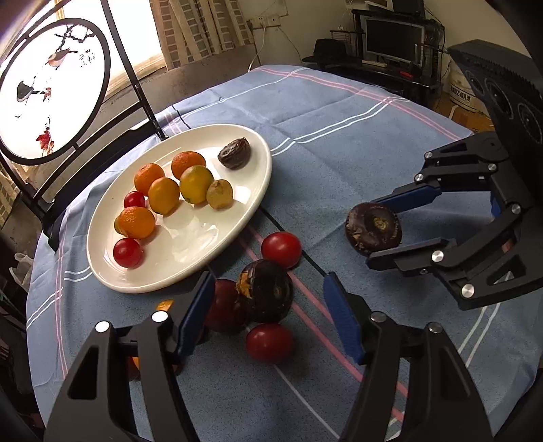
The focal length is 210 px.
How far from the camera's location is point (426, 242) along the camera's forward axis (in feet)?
0.306

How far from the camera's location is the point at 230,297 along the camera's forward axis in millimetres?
122

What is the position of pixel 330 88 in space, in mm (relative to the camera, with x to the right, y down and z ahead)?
(134, -293, 369)

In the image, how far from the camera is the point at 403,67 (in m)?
0.689

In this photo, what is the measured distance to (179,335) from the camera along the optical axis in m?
0.065

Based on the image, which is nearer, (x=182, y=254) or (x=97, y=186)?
(x=182, y=254)

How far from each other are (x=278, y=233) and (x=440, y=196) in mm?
180

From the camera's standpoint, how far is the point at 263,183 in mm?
176

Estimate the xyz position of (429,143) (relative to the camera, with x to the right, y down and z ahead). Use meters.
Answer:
(0.232, -0.115, 0.217)

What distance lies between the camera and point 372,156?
22.4 centimetres

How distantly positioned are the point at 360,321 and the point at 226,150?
21.7 centimetres

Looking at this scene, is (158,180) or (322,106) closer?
(158,180)

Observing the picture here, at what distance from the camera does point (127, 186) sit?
0.870 ft

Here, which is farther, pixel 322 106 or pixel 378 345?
pixel 322 106

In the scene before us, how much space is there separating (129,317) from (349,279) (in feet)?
0.673

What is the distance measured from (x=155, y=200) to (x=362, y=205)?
20.0 cm

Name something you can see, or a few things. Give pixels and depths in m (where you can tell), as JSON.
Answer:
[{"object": "dark brown round fruit", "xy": [373, 227], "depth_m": 0.125}, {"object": "white plate", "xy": [190, 238], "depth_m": 0.193}, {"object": "plum", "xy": [223, 306], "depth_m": 0.120}, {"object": "black-framed round screen", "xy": [51, 91]}]

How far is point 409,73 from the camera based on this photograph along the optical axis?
24.08 inches
